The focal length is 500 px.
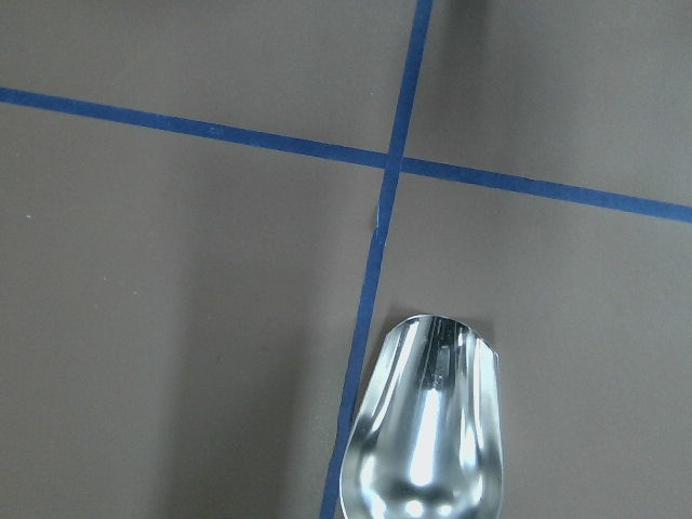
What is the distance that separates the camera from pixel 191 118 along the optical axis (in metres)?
0.335

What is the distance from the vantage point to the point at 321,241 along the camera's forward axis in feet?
1.098

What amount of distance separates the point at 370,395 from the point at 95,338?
0.638 ft

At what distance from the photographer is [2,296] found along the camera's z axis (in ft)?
1.152

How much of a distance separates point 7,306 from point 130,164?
13.5 centimetres

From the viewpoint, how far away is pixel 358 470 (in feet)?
1.064

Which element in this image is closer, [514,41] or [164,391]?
[514,41]

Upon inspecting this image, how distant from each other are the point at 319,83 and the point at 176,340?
19.9 centimetres

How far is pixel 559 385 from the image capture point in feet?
1.083

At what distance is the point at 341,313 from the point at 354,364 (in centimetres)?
3.6

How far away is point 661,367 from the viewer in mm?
325

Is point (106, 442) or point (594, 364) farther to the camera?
point (106, 442)

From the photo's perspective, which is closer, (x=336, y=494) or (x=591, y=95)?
(x=591, y=95)

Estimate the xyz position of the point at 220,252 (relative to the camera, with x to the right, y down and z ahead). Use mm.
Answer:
(-86, -4, 340)

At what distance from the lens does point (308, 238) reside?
1.100ft

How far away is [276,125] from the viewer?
332mm

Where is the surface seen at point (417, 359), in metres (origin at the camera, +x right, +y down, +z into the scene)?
(0.045, 0.066, 0.322)

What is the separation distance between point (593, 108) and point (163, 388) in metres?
0.341

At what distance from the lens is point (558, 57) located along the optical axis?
0.318 metres

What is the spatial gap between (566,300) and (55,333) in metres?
0.349

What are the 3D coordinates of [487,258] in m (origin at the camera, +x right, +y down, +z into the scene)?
(0.092, 0.001, 0.328)
